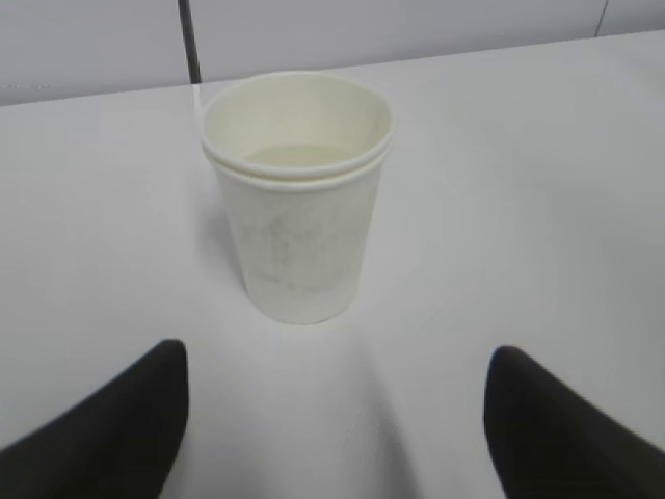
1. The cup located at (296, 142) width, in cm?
5.8 cm.
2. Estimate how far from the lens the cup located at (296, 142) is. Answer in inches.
8.7 in.
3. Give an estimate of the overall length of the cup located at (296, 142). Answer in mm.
99 mm.
